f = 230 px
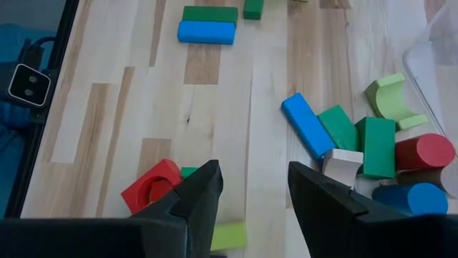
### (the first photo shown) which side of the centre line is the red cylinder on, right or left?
Right.

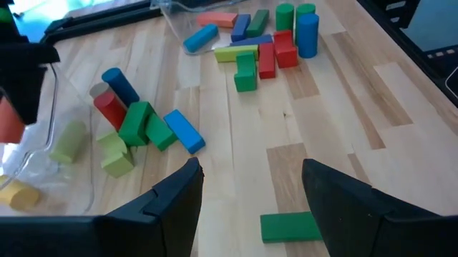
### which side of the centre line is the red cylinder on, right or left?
Left.

